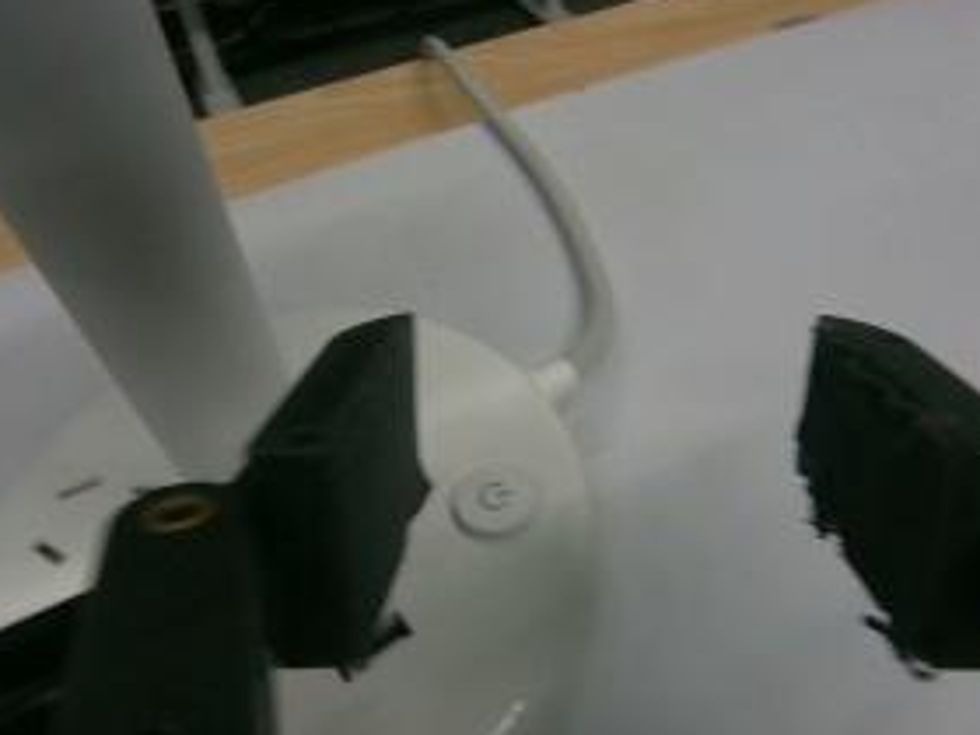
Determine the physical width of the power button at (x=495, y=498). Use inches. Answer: ~0.6 inches
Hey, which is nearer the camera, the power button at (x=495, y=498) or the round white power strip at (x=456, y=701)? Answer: the round white power strip
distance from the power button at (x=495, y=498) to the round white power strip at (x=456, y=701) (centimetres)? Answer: ~3.6 centimetres
